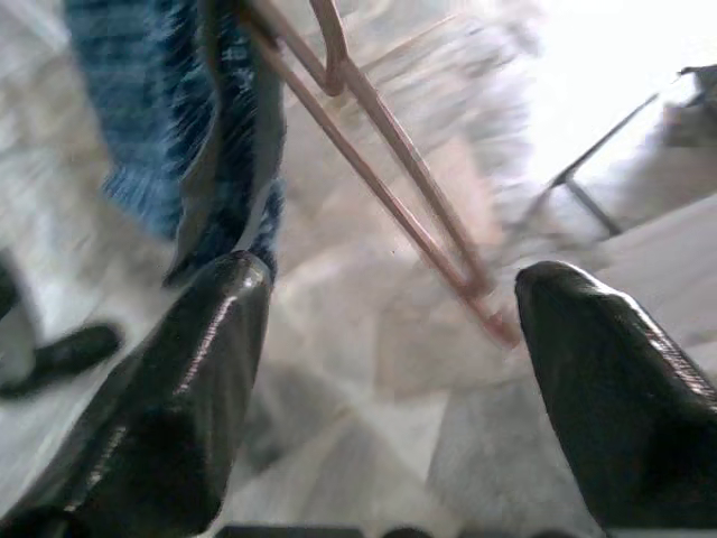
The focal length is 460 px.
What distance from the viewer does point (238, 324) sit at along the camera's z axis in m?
0.08

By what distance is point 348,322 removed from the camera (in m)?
0.85

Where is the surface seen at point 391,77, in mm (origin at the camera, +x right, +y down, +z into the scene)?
(87, -488, 1195)

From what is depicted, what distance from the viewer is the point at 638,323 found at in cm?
6.9

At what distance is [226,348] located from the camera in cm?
7.1

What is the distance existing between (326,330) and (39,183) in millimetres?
599

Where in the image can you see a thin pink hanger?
(380, 168)

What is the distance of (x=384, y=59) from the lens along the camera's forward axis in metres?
1.22

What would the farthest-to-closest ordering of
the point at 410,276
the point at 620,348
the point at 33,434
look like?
the point at 410,276
the point at 33,434
the point at 620,348

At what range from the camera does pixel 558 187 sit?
1.17m

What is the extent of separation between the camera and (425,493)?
0.76 m

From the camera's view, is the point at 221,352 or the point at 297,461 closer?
the point at 221,352

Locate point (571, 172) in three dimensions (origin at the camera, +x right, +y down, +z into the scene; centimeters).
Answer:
(52.7, -22.7, 112.2)

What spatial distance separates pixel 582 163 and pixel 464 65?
1.475 feet

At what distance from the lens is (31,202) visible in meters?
0.83

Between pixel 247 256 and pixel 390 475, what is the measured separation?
0.76 meters

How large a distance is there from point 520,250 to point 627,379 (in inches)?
40.22
